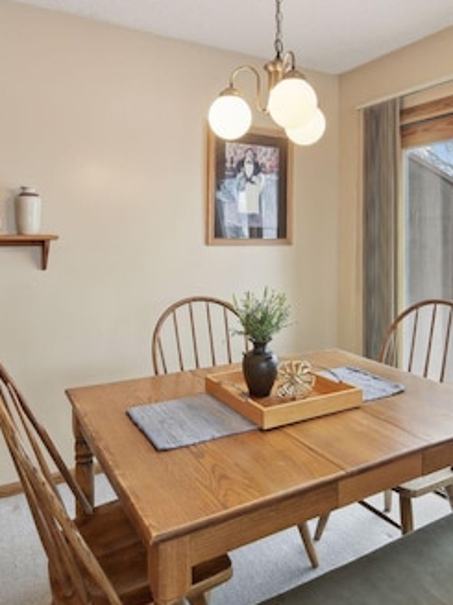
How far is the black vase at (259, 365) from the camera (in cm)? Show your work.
Edge pixels: (259, 340), (259, 399)
Real span ≈ 18.2 cm
Apparent span = 399 − 340 = 59 px
Focal length ≈ 500 px
Distance from the camera = focal length × real span / apparent span = 500 × 18.2 / 59 = 154.2 cm
